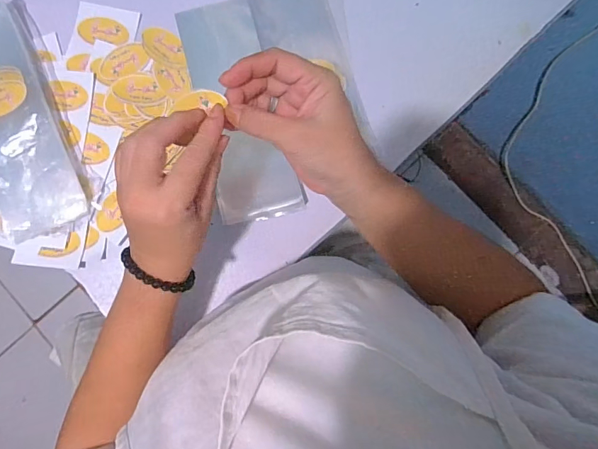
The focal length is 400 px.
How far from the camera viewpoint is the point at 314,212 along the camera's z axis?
469mm

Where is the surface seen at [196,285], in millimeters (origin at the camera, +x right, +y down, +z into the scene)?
(-114, 65, 437)

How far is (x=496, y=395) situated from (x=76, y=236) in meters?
0.41

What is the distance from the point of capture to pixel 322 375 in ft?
0.89

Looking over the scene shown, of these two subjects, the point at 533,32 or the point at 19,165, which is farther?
the point at 533,32

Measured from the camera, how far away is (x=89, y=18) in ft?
1.47

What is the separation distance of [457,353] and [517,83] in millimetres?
1063

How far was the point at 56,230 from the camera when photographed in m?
0.42

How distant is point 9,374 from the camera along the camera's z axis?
1133 mm

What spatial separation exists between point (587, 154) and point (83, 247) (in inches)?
36.65

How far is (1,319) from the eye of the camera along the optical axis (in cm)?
113.7

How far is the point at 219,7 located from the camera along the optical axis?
0.46 metres

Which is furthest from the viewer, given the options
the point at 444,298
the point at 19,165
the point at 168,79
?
the point at 168,79

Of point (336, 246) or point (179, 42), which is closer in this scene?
point (179, 42)

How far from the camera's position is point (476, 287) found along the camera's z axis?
36.3cm

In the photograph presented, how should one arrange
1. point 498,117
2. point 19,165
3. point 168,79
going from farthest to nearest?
point 498,117, point 168,79, point 19,165

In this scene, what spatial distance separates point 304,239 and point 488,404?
264mm

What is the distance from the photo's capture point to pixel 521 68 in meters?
1.07

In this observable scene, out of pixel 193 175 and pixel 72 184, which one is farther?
pixel 72 184

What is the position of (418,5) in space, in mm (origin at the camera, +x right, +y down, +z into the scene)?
(148, -278, 502)

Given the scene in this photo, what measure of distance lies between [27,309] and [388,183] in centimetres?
124.0

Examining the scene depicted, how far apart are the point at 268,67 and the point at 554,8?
1.513 ft

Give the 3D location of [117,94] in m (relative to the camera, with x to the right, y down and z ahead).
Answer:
(-0.216, -0.155, 0.442)
